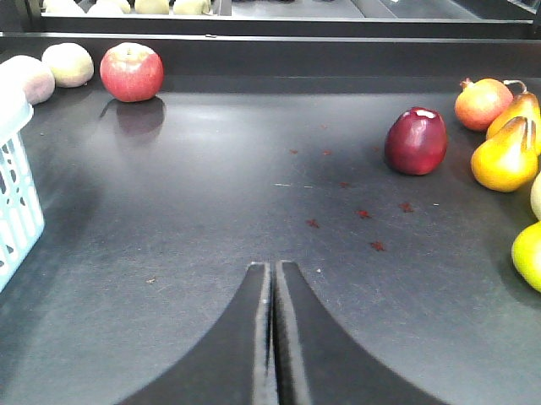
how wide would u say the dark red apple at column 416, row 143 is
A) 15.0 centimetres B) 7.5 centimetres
B) 7.5 centimetres
